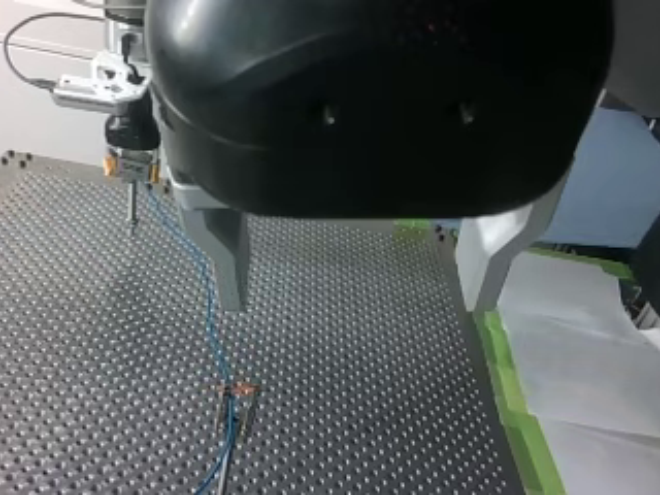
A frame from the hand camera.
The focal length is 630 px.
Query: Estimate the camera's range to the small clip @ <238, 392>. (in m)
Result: 0.715 m
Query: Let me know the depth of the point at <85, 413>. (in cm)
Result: 66.1 cm
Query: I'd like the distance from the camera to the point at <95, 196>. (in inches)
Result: 40.2 in
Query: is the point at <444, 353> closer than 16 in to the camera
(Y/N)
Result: N
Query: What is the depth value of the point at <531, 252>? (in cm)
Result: 117.8 cm
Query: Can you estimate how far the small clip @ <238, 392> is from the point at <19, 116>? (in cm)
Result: 116.0 cm
